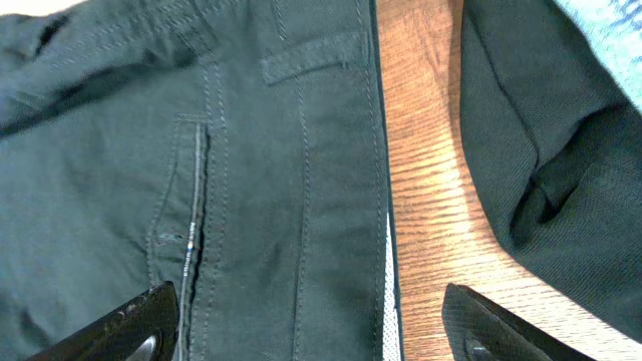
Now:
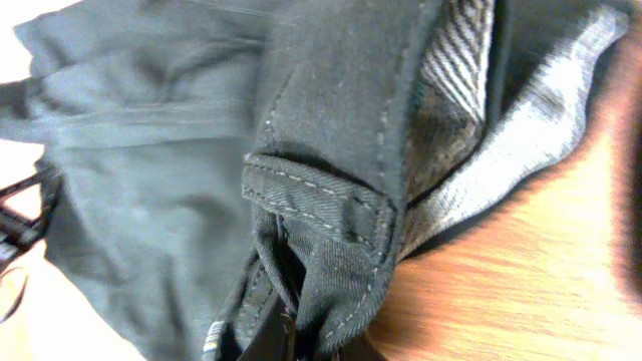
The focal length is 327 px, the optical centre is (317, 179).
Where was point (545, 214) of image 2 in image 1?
[430, 189]
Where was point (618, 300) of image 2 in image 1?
[487, 245]
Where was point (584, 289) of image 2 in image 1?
[466, 243]
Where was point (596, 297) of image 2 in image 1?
[474, 247]
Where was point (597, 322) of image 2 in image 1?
[479, 268]
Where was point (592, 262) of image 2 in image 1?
[466, 220]
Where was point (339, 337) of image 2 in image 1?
on the gripper
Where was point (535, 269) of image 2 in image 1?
[431, 235]
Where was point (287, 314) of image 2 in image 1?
on the gripper
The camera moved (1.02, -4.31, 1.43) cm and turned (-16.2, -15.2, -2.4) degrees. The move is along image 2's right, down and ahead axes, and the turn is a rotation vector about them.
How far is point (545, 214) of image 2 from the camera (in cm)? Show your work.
Match in image 1: (430, 189)
Lens distortion: small
With the camera's turn undone = (430, 189) rotated by (16.2, 15.2, 2.4) degrees = (548, 96)
Shift in y = 96 − 214 = -118 px
Pixels from centre = 96 − 179 = -83 px
Depth = (focal length × move down − pixels from centre × move ahead) ÷ shift = (327 × (-4.31) − (-83) × 1.43) ÷ (-118) = (-1409.37 − (-118.69)) ÷ (-118) = -1290.68 ÷ (-118) = 10.9 cm
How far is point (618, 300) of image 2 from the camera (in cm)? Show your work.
Match in image 1: (487, 245)
Lens distortion: small
With the camera's turn undone = (487, 245) rotated by (16.2, 15.2, 2.4) degrees = (611, 165)
Shift in y = 165 − 300 = -135 px
Pixels from centre = 165 − 179 = -14 px
Depth = (focal length × move down − pixels from centre × move ahead) ÷ shift = (327 × (-4.31) − (-14) × 1.43) ÷ (-135) = (-1409.37 − (-20.02)) ÷ (-135) = -1389.35 ÷ (-135) = 10.3 cm
